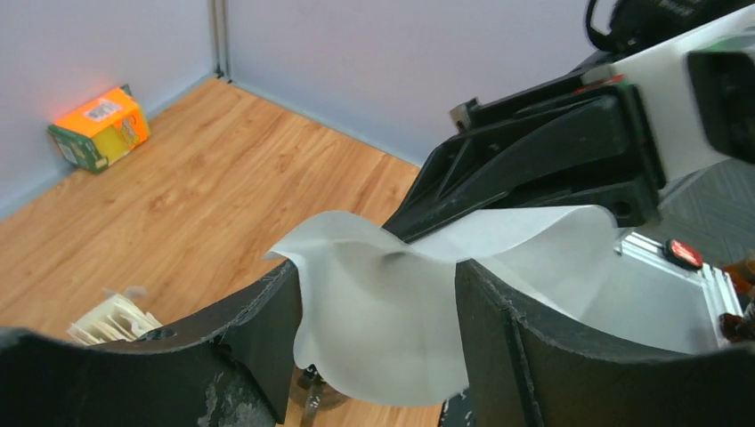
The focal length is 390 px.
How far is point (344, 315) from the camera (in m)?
0.144
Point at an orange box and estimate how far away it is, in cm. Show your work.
Location: (101, 131)
Edge pixels: (85, 104), (116, 159)
Apparent span = √((116 - 85)² + (159 - 104)²) = 63 px
Actual span ≈ 10.1 cm
Distance = focal length × actual span / apparent span = 390 × 10.1 / 63 = 62.5 cm
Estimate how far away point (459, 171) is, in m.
0.205
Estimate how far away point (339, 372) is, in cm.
14.6
